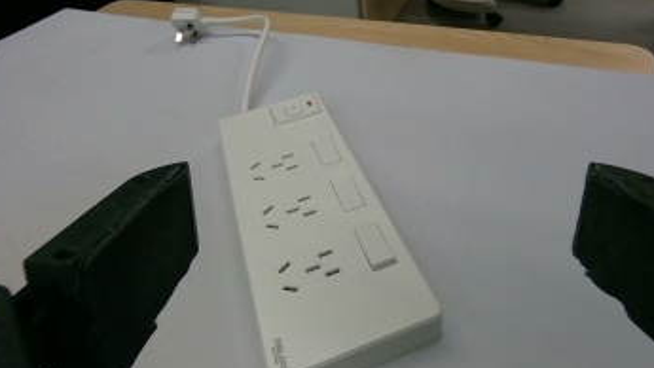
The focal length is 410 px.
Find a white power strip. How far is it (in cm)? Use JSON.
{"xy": [347, 312], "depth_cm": 19.9}
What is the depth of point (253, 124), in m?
0.32
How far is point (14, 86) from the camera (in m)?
0.47
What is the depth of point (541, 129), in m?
0.32
